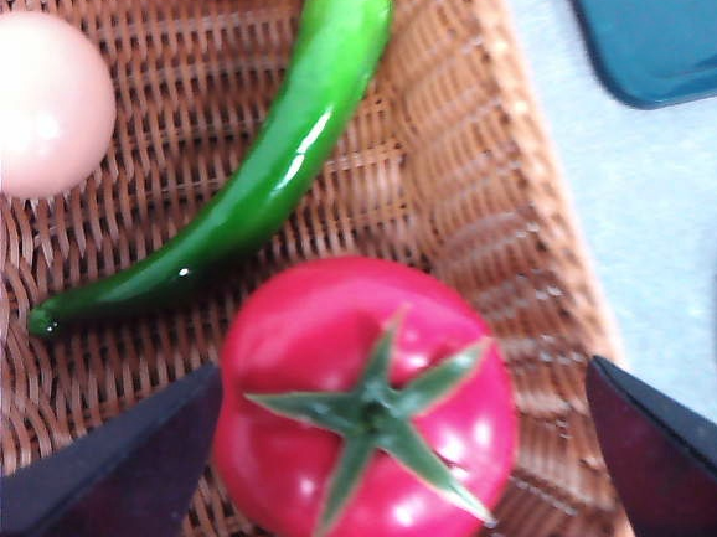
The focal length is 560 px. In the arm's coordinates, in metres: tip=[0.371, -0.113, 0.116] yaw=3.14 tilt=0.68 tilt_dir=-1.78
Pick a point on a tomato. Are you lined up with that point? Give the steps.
Tomato: at (369, 397)
Where the gripper would land, going straight down: (403, 378)
Offset right in the image ≈ -0.008 m
Offset up in the image ≈ -0.004 m
Image right, in the arm's axes = (cos(yaw), sin(yaw)) = (cos(3.14), sin(3.14)) = (-1.000, 0.002)
Image up, in the arm's axes = (-sin(yaw), cos(yaw)) = (-0.002, -1.000)
Move = offset right × image right + offset up × image up = -0.008 × (-1.000, 0.002) + (-0.004) × (-0.002, -1.000) = (0.008, 0.004) m
New position = tip + move = (0.371, -0.113) + (0.008, 0.004) = (0.379, -0.109) m
Length of the move = √(0.008² + 0.004²) = 0.009 m
Lined up (within 0.02 m)? 0.009 < 0.02, so yes
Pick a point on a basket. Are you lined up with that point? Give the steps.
Basket: at (496, 179)
Where the gripper would land, going straight down: (403, 378)
Offset right in the image ≈ 0.035 m
Offset up in the image ≈ 0.064 m
Image right, in the arm's axes = (cos(yaw), sin(yaw)) = (cos(3.14), sin(3.14)) = (-1.000, 0.002)
Image up, in the arm's axes = (-sin(yaw), cos(yaw)) = (-0.002, -1.000)
Move = offset right × image right + offset up × image up = 0.035 × (-1.000, 0.002) + 0.064 × (-0.002, -1.000) = (-0.035, -0.064) m
New position = tip + move = (0.371, -0.113) + (-0.035, -0.064) = (0.336, -0.177) m
Length of the move = √((-0.035)² + (-0.064)²) = 0.073 m
Lined up (within 0.02 m)? 0.073 ≥ 0.02, so no
